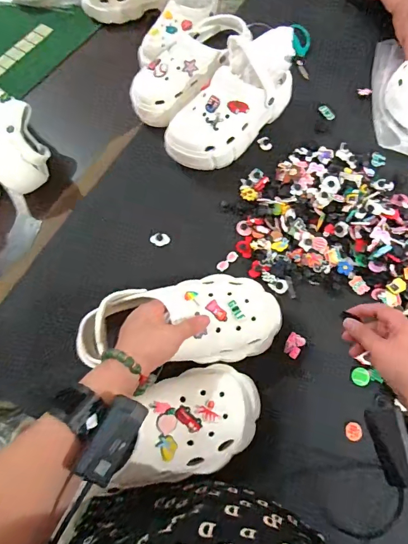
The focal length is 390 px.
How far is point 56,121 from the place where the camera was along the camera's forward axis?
964 mm

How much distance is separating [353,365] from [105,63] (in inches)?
36.36

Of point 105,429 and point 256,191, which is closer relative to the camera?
point 105,429

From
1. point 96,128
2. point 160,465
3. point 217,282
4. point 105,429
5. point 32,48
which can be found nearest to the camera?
point 105,429

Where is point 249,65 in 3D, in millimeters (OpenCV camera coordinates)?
(75, -337, 596)

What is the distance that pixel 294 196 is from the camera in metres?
0.625

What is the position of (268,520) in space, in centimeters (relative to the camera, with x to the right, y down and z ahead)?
(5.8, 21.4, 35.6)

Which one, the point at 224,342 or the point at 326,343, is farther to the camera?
the point at 326,343

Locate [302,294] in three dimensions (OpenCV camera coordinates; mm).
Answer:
(152, 33, 589)

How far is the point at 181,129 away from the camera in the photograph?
608mm

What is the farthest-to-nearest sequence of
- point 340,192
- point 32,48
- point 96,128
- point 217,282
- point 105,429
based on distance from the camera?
point 96,128 > point 32,48 > point 340,192 > point 217,282 > point 105,429

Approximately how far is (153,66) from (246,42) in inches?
6.54

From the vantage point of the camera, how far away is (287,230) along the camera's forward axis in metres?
0.615

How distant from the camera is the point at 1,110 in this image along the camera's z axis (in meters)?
0.707

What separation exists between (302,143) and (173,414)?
487 millimetres

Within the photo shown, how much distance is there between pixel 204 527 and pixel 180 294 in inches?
10.12

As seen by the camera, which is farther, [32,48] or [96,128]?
[96,128]

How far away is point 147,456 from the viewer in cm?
46.7

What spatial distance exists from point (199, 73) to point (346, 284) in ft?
1.399

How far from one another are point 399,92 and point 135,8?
24.99 inches

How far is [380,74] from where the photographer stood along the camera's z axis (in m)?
0.685

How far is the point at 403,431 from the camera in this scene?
38.1 centimetres

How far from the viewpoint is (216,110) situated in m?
0.595
